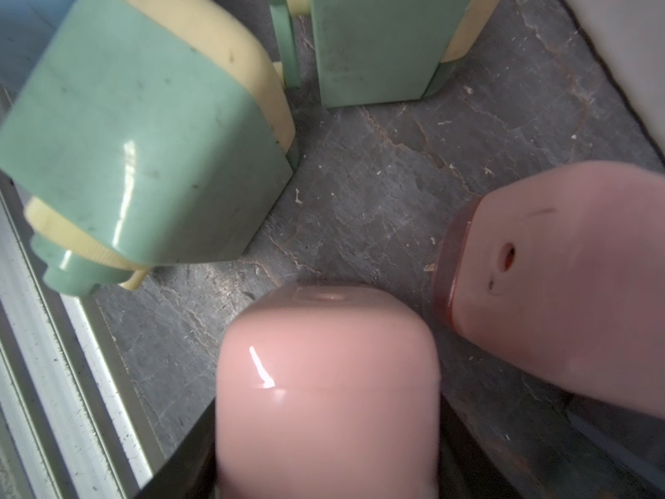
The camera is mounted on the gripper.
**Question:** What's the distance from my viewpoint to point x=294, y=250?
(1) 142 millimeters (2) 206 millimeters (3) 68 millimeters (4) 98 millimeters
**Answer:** 1

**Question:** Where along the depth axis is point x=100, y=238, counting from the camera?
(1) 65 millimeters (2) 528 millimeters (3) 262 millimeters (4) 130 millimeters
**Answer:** 1

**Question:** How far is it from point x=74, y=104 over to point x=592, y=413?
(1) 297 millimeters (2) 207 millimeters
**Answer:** 2

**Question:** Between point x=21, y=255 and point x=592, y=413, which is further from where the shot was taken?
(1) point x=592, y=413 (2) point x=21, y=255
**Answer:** 2

